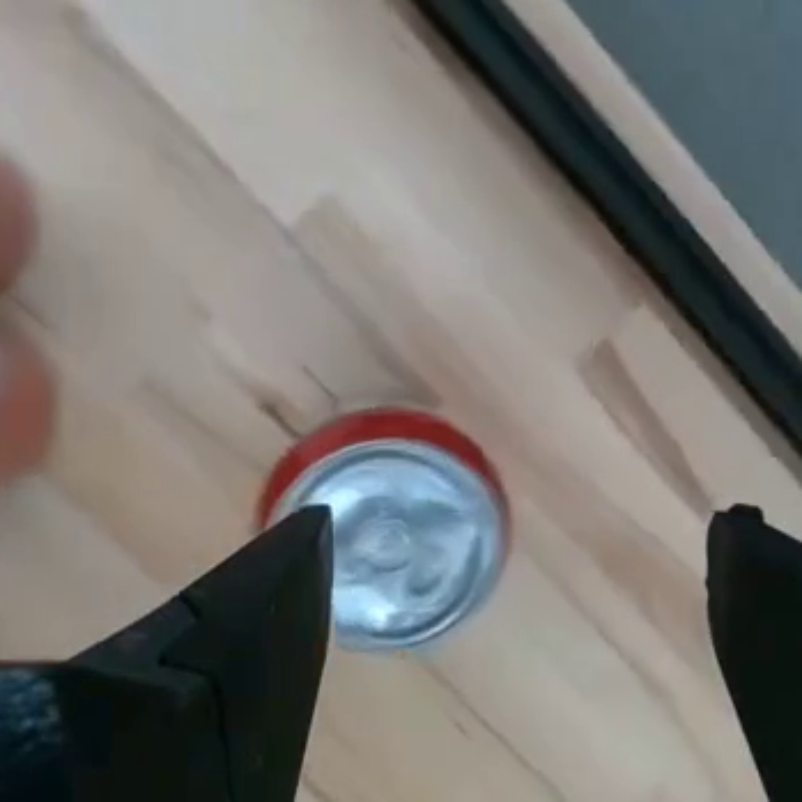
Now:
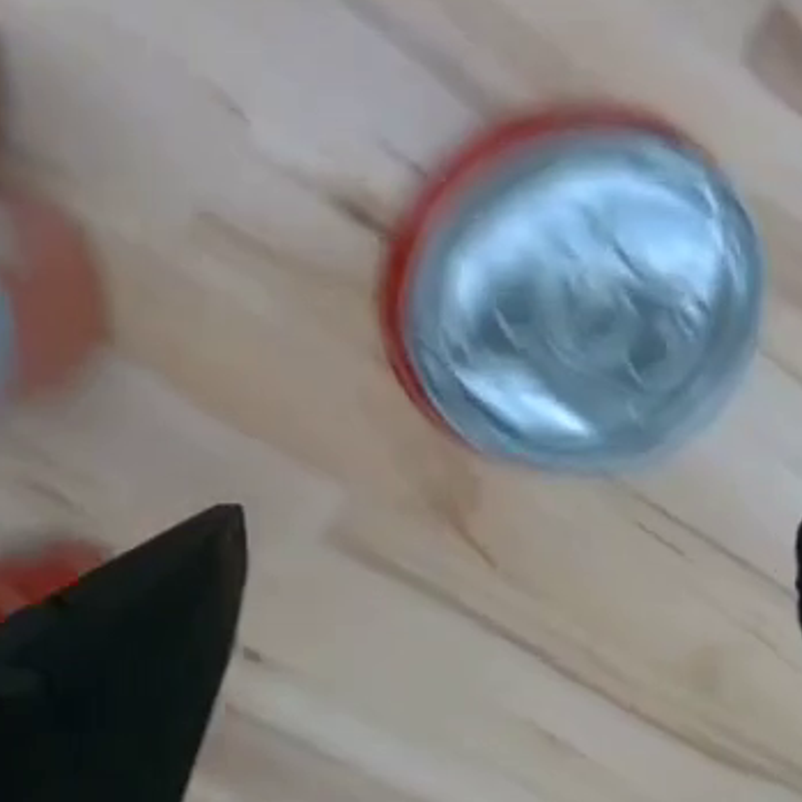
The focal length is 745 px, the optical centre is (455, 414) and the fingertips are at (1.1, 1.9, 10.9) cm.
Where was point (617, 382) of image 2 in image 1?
[401, 598]
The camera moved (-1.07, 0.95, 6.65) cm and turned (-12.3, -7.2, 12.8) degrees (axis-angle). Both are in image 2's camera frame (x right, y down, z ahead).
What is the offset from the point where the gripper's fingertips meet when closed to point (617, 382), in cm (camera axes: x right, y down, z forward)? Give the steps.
Same point in image 1: (401, 598)
Lens distortion: small
Corrected for the turn = (401, 598) rotated by (12.3, 7.2, -12.8) degrees = (518, 433)
Shift in x = 518 - 617 = -99 px
Pixels from centre = 518 - 455 = 63 px
Depth = (focal length * move right - pixels from centre * move ahead) / shift = (745 * (-1.07) - 63 * 6.65) / (-99) = (-797.15 - 418.95) / (-99) = -1216.1 / (-99) = 12.3 cm
Right of the camera = (x - centre x) * depth / focal length = (617 - 455) * 12.3 / 745 = 2.7 cm
Down from the camera = (y - centre y) * depth / focal length = (382 - 414) * 12.3 / 745 = -0.5 cm
Offset = (right, down, depth) - fingertips = (2.7, -0.5, 12.3) - (1.1, 1.9, 10.9) = (1.6, -2.4, 1.4) cm
Between the fingers? no
